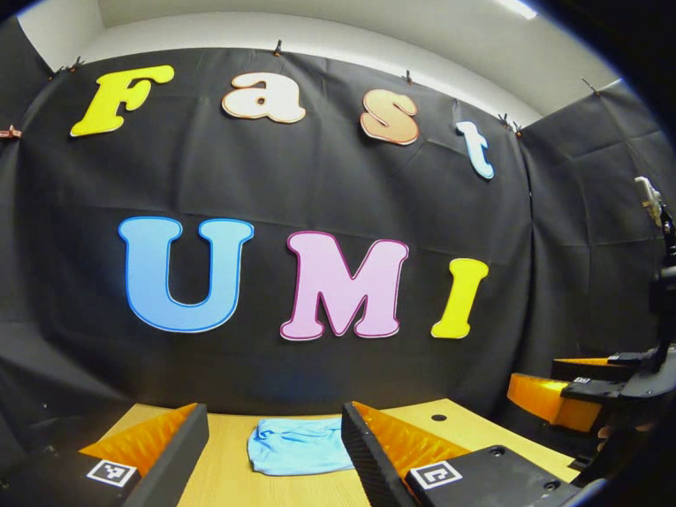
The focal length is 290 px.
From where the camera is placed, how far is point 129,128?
0.555m

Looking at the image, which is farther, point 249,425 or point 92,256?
point 249,425

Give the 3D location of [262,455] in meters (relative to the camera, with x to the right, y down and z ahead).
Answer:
(-0.152, 0.531, 0.489)

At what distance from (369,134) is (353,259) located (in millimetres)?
437

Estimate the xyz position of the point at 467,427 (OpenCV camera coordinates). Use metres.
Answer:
(0.442, 0.582, 0.658)

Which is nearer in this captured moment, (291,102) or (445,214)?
(291,102)

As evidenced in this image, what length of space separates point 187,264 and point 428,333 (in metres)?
0.737

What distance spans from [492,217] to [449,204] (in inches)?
9.15

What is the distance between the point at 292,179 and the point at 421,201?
0.402 metres

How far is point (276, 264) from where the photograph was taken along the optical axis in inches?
27.05

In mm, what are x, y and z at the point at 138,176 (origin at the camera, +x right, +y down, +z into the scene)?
(-485, -240, 567)

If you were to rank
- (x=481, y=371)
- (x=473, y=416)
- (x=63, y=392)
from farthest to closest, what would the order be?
(x=481, y=371)
(x=473, y=416)
(x=63, y=392)

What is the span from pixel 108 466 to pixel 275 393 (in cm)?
76.5

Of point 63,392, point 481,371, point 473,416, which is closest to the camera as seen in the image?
point 63,392

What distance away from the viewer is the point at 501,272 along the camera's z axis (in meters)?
0.962

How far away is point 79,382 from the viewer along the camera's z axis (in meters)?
0.456

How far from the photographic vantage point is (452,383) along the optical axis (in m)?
0.911

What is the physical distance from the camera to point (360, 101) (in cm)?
80.7

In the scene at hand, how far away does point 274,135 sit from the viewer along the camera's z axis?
2.308ft

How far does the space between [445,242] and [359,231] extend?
30.8cm

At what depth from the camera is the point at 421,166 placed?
861 millimetres

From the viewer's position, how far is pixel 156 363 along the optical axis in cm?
58.0

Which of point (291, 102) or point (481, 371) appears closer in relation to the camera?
point (291, 102)
